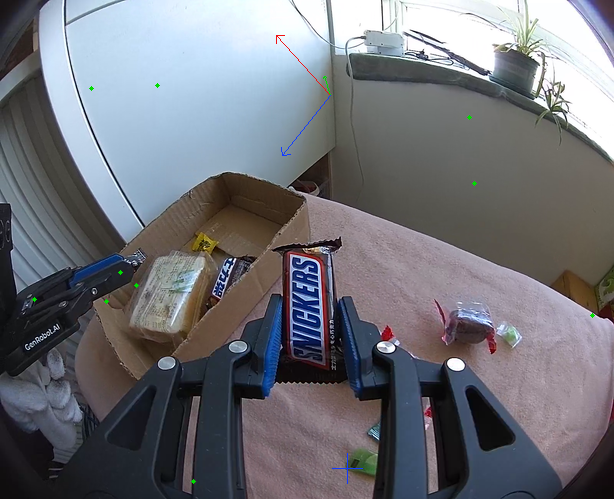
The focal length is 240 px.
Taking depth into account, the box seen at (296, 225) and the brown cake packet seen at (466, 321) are 7.7 inches apart.
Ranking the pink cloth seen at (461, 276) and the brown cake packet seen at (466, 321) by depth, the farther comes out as the pink cloth.
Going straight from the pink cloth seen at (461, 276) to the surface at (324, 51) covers 24.8 inches.
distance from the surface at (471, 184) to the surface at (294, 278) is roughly 25.4 inches
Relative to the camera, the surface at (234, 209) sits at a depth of 13.8 inches.
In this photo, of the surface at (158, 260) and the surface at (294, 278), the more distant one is the surface at (158, 260).
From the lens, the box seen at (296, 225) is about 9.7 inches away.
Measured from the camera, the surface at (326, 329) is 4.0 inches away.
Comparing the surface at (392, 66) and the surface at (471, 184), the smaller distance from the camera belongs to the surface at (392, 66).
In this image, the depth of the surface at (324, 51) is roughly 19.3 inches.
